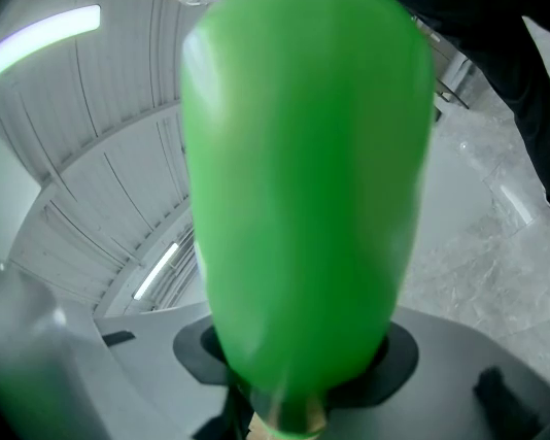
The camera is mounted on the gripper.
nearer item, point (160,248) vs point (181,138)	Point (181,138)
straight-line distance point (181,138) to point (179,184)	0.79 m
point (167,184) distance from viewpoint	2.20 m
distance from point (182,249) to point (167,184)	1.47 m
